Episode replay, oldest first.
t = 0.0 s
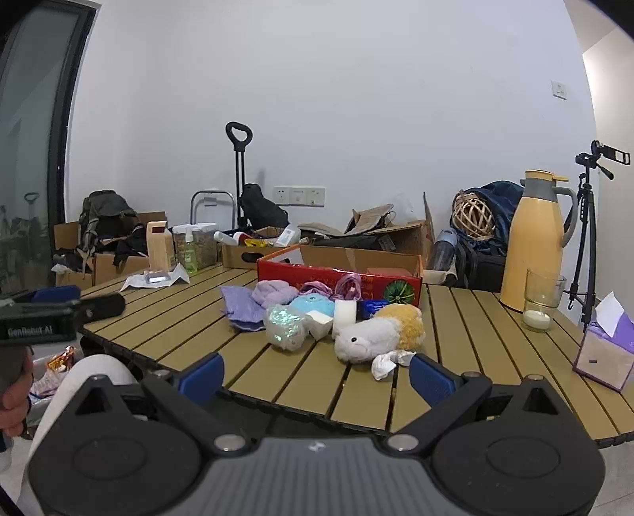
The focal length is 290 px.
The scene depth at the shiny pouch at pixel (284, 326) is 15.0 inches.
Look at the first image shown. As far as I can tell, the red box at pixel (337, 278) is 21.1 inches from the camera.
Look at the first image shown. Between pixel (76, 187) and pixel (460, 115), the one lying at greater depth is pixel (76, 187).
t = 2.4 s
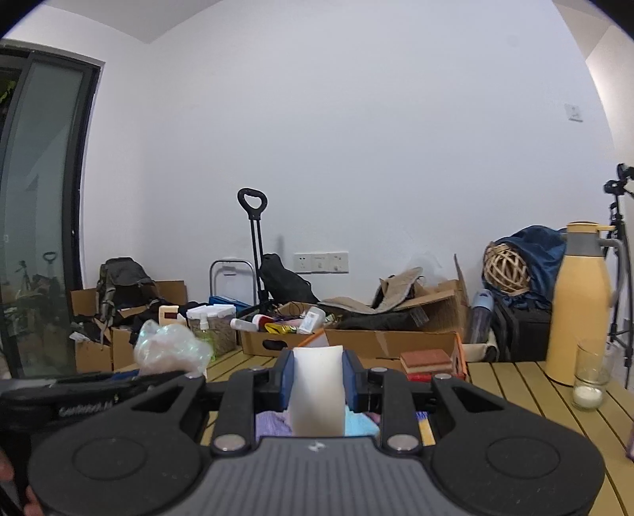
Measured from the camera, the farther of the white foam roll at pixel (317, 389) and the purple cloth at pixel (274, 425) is the purple cloth.
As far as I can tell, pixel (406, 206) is 44.4 inches from the camera.
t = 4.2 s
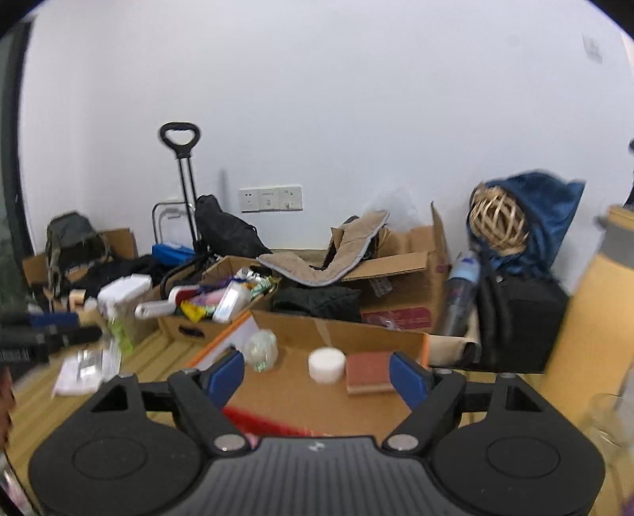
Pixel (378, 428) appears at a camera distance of 13.9 inches.
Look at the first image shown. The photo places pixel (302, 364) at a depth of 14.2 inches.
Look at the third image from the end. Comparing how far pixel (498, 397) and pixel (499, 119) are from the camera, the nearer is pixel (498, 397).
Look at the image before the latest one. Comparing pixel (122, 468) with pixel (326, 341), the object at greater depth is pixel (326, 341).
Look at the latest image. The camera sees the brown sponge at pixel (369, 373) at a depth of 16.5 inches.
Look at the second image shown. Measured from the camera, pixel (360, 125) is 45.0 inches away.
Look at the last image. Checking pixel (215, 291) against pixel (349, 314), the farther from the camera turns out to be pixel (215, 291).
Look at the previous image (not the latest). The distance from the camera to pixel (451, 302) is 30.0 inches.
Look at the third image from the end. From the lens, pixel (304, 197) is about 51.8 inches away.
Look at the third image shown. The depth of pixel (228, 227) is 35.1 inches.
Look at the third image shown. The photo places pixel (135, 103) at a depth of 39.4 inches.
